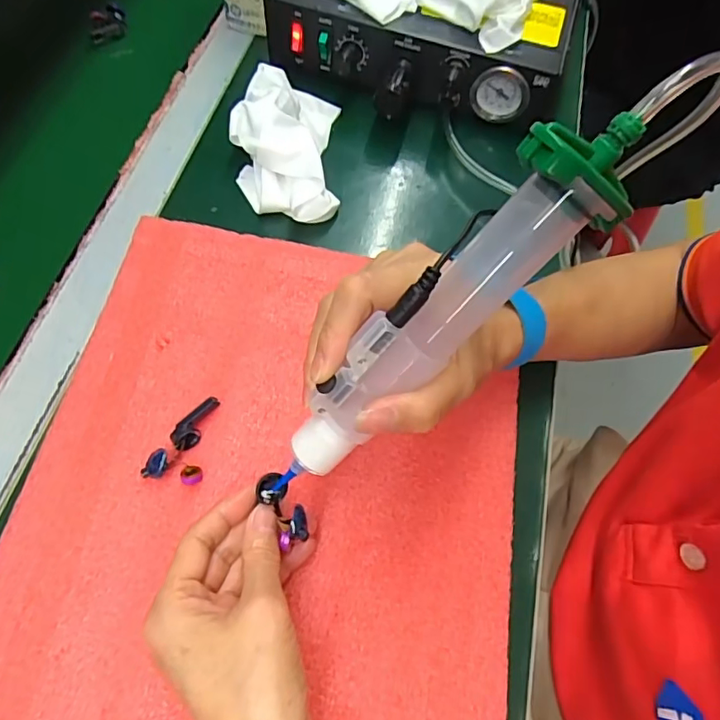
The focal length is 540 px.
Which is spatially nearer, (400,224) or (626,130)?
(626,130)

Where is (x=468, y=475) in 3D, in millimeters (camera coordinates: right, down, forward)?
(63, 67, 312)

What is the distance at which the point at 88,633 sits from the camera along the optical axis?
0.26 metres

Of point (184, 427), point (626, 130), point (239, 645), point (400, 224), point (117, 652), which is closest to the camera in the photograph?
point (626, 130)

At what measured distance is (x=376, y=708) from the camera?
10.10 inches

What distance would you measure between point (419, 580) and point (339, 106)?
0.36 m

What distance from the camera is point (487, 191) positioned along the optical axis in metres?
0.40

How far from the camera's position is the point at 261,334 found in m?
0.34

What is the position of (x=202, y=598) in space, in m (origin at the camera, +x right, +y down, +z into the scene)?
(-0.068, 0.103, 0.230)

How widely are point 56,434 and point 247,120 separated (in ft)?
0.81

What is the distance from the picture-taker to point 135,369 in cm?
32.1

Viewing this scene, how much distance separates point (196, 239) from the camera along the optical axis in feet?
1.20

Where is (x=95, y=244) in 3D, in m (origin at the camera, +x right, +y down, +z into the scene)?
(-0.184, -0.080, 0.370)

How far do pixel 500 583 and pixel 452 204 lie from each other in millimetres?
275

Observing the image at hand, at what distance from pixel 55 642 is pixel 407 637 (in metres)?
0.17

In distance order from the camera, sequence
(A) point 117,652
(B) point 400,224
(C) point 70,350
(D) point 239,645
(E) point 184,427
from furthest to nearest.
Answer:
(B) point 400,224, (C) point 70,350, (E) point 184,427, (A) point 117,652, (D) point 239,645

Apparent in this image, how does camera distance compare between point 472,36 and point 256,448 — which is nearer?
point 256,448

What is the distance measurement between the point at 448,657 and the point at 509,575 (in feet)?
0.17

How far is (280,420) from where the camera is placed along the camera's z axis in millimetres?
316

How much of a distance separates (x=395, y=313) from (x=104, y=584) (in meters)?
0.20

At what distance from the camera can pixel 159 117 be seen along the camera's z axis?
42.9 cm

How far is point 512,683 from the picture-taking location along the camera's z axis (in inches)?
10.60
